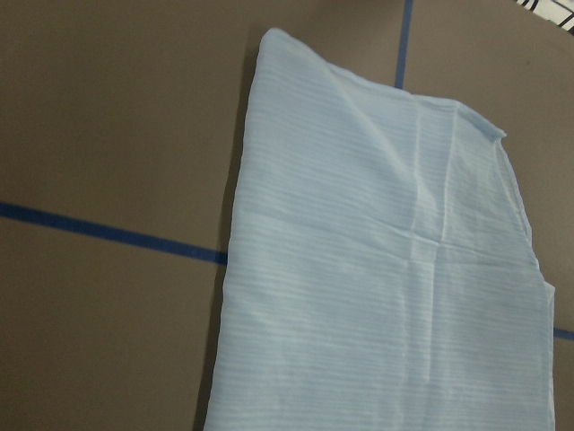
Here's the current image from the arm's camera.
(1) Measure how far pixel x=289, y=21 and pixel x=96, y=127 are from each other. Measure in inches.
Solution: 7.7
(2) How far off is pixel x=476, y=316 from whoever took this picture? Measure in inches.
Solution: 16.2
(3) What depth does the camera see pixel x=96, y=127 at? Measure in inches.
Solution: 11.8
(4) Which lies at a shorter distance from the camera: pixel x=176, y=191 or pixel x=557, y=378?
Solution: pixel x=176, y=191
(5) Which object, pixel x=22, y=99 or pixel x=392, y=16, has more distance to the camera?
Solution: pixel x=392, y=16
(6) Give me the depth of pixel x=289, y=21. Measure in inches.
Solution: 15.0
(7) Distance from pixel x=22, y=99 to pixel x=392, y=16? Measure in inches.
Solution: 13.7
